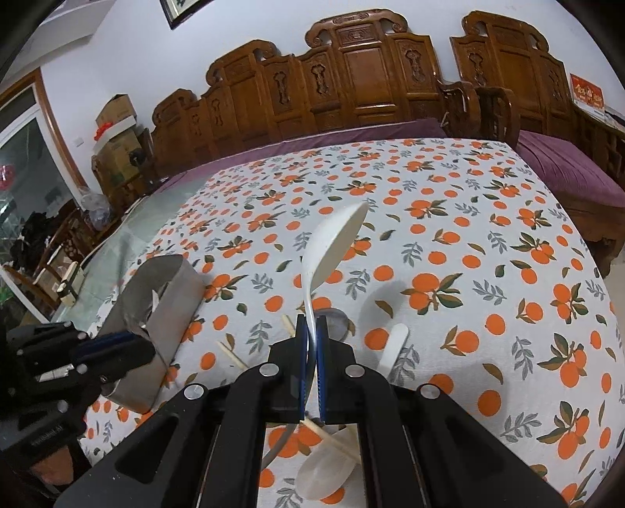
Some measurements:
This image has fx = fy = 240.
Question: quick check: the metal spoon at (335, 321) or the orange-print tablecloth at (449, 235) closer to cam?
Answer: The metal spoon.

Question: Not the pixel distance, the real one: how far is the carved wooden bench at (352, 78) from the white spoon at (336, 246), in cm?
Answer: Around 120.4 centimeters.

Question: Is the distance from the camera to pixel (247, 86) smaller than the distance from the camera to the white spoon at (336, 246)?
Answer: No.

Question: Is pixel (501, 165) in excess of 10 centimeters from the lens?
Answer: Yes.

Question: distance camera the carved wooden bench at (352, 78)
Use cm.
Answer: Around 90.6 centimeters.

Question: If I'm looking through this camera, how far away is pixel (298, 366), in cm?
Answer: Around 8.4 centimeters.

